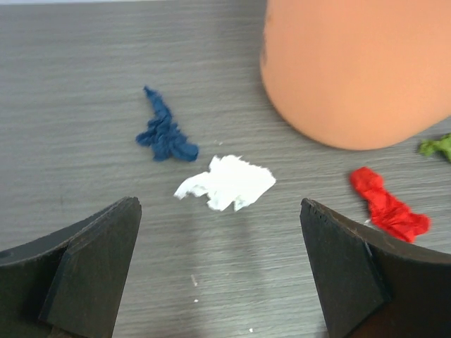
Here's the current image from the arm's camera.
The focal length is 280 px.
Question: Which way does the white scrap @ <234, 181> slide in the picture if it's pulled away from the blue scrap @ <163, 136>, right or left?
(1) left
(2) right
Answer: 2

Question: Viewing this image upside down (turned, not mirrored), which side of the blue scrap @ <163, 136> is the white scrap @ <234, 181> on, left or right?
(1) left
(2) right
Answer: 1

